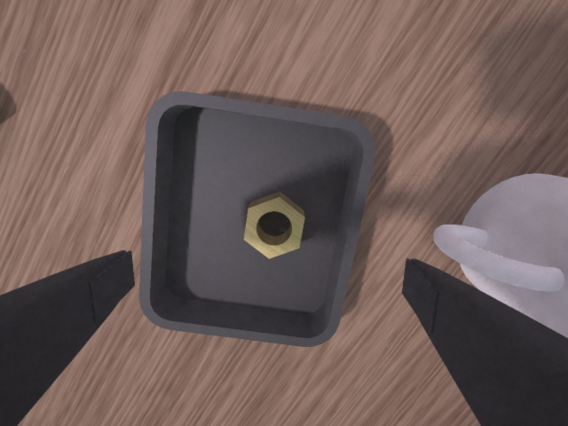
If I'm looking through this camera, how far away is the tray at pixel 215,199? 200 mm
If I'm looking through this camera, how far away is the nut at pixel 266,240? 195 mm
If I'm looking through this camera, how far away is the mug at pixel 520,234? 160 mm
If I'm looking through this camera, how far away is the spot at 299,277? 213 mm
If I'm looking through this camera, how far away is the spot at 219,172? 196 mm
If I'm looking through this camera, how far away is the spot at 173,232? 205 mm
